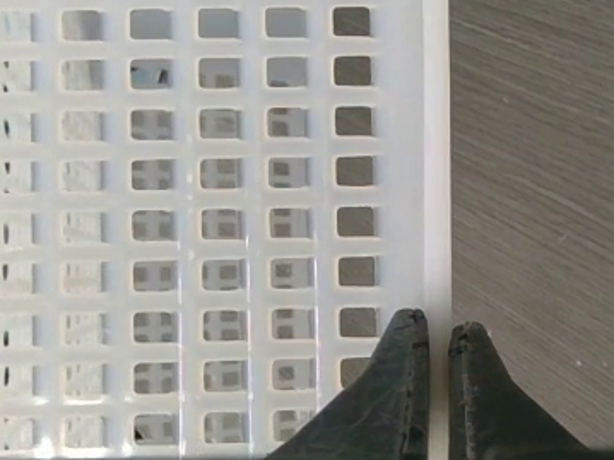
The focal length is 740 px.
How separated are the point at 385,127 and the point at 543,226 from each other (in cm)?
16.0

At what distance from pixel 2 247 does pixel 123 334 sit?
0.032 metres

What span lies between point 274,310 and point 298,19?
0.065 meters

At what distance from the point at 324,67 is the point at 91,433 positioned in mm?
96

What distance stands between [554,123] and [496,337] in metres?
0.096

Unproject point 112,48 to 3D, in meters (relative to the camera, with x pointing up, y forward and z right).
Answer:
(0.040, 0.175, -0.041)

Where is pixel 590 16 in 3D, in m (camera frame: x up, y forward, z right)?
(0.086, 0.281, 0.113)

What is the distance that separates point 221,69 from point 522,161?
0.565ft

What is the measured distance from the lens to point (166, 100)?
0.174m

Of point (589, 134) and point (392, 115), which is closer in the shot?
point (392, 115)

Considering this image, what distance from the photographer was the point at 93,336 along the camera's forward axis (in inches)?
6.93

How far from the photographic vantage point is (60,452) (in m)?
0.175

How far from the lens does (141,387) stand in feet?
0.572

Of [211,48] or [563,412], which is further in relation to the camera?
[563,412]

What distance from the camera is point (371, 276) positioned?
0.534 ft

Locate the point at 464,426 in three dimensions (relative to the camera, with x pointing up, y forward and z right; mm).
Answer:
(-24, 88, 19)

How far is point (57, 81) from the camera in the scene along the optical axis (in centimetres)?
17.6

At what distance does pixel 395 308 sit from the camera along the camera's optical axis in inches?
6.23

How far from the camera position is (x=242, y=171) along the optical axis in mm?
171

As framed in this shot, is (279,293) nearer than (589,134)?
Yes

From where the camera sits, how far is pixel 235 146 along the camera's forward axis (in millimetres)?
171
